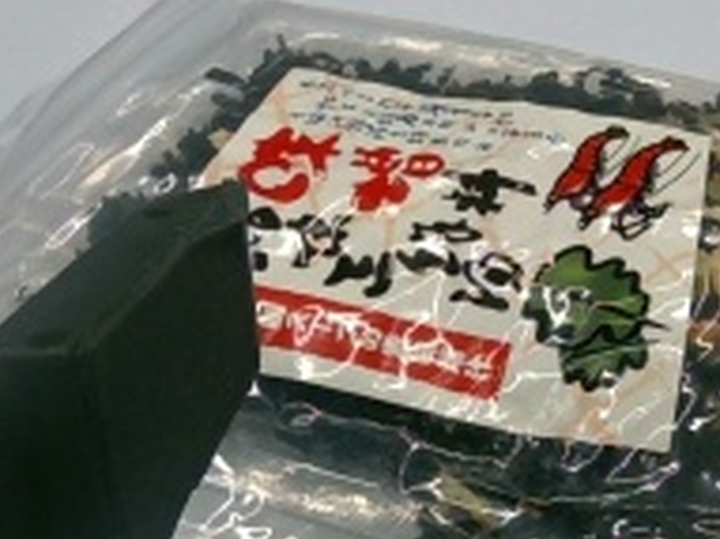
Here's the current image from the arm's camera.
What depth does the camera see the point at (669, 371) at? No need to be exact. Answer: 6 inches.
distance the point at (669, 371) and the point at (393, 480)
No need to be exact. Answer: 2 inches.
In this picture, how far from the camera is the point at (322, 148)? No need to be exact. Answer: 9 inches.
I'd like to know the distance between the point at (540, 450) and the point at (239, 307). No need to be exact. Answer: 3 inches.
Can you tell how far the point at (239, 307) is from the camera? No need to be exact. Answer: 4 inches.
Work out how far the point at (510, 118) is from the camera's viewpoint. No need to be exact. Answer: 9 inches.
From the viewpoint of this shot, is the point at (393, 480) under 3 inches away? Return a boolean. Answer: False
